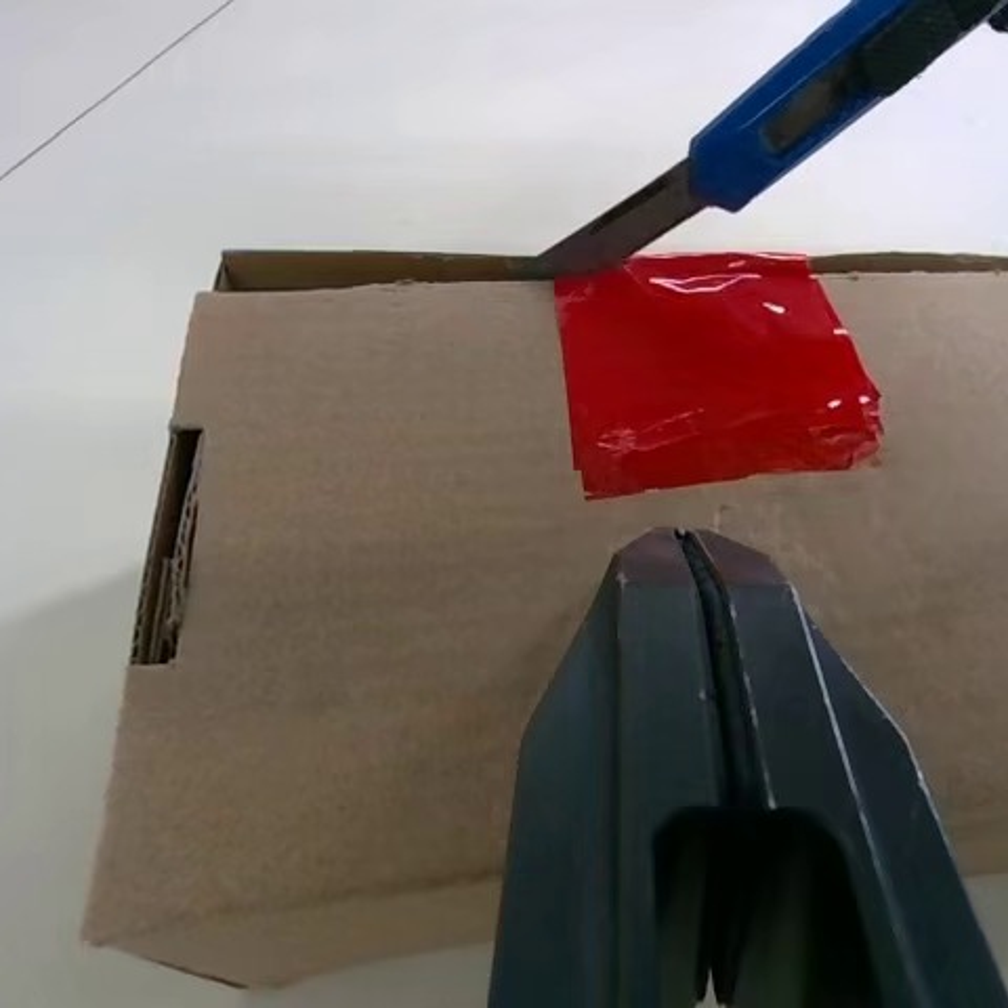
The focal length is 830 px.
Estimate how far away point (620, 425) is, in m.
0.120
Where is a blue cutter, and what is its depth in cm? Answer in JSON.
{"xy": [876, 47], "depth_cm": 11.9}
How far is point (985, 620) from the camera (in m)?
0.107
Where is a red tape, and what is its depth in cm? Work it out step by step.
Pixel: (712, 366)
Edges: (567, 384), (854, 350)
Size in pixels = √((854 - 567)² + (384 - 350)²) = 289 px
Physical size ≈ 4.7 cm
Depth = focal length × physical size / size in pixels = 830 × 4.7 / 289 = 13.5 cm
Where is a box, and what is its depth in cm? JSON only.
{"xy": [381, 547], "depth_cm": 10.4}
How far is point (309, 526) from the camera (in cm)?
10.5
